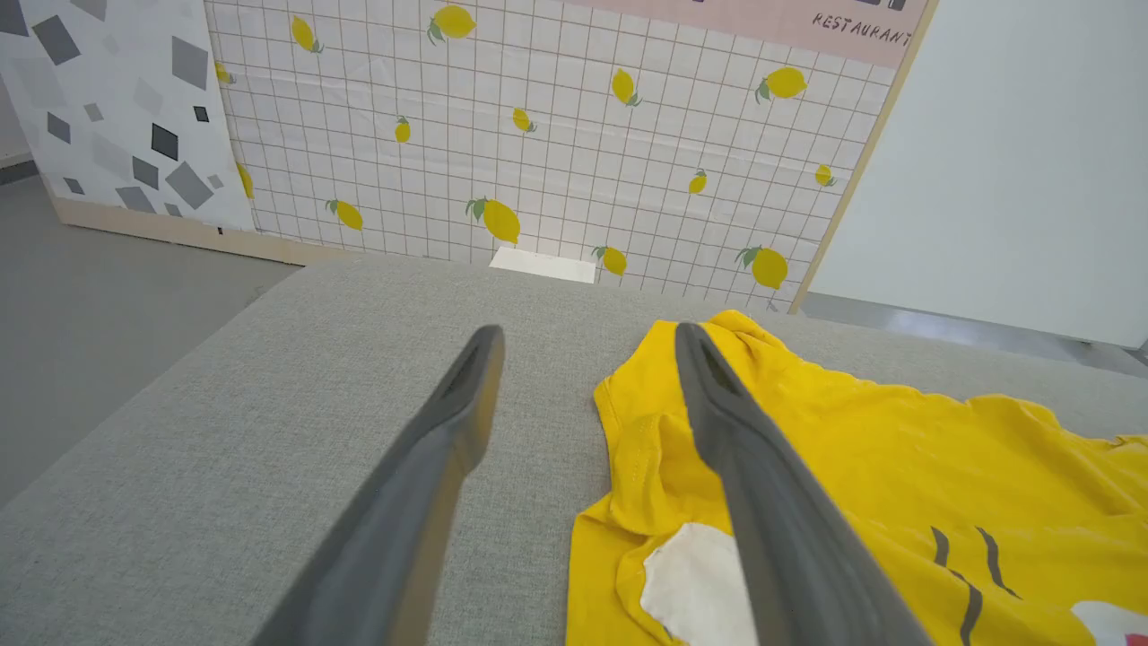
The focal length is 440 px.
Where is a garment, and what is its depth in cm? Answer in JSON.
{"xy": [994, 503], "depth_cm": 25.8}
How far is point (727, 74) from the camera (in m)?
0.752
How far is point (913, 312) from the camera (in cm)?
116.2
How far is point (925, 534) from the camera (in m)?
0.232
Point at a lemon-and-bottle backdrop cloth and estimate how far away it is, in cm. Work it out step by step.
Position in the image: (628, 140)
Edge pixels: (236, 155), (860, 155)
Span in pixels = 860 - 236 = 624 px
Physical span: about 125.2 cm
Depth = focal length * physical span / span in pixels = 440 * 125.2 / 624 = 88.3 cm
